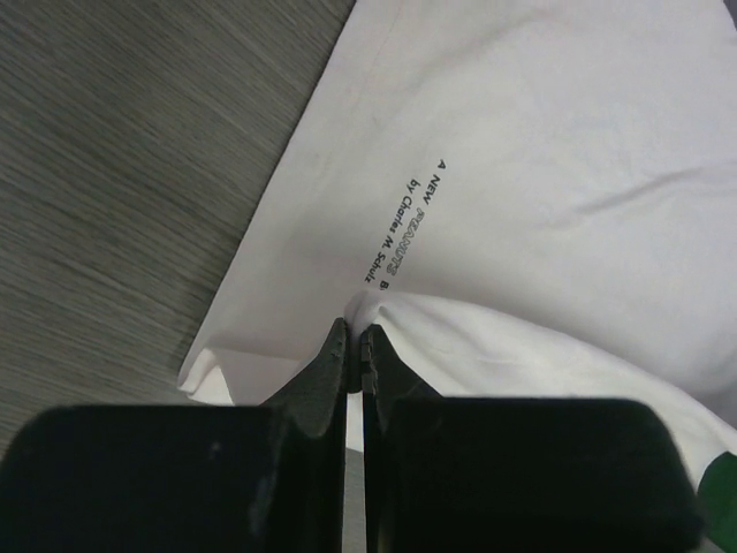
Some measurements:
How far away does the point at <5, 189> sit from the point where this was shot?
A. 16.2 cm
B. 9.7 cm
C. 5.8 cm
A
How far off is the point at <8, 346> from whoever took this picture?
A. 17.4 cm
B. 28.1 cm
A
Which has the larger depth value, the point at <503, 361> or the point at <8, 151>?
A. the point at <8, 151>
B. the point at <503, 361>
B
Work out whether the point at <435, 480> or the point at <234, 194> is the more distant one.
A. the point at <435, 480>
B. the point at <234, 194>
B
What's the depth to the point at <19, 82>?
A. 7.6 cm
B. 15.7 cm
B
How far does the point at <8, 151> sit from the point at <19, 82>?
2.4 cm.
What's the straight distance from the point at <234, 194> over to the point at <8, 346>?
A. 16.6 cm
B. 6.7 cm
C. 4.2 cm
D. 10.5 cm
D
